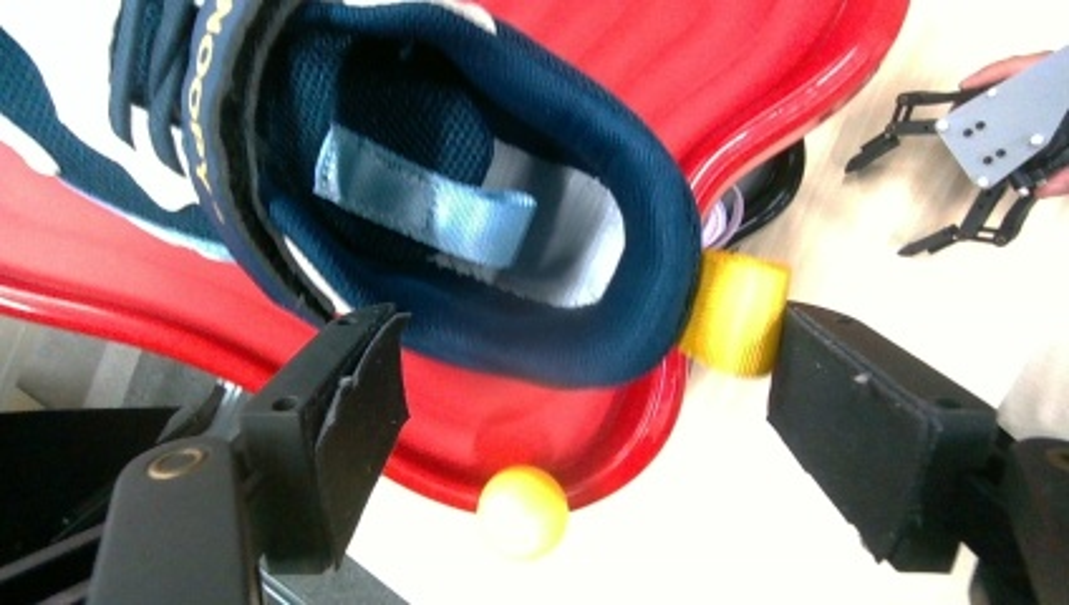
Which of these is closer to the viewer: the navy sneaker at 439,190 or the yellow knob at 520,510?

navy sneaker

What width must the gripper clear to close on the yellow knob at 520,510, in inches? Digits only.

1.2

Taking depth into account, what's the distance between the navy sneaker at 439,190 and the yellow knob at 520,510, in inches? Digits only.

4.2

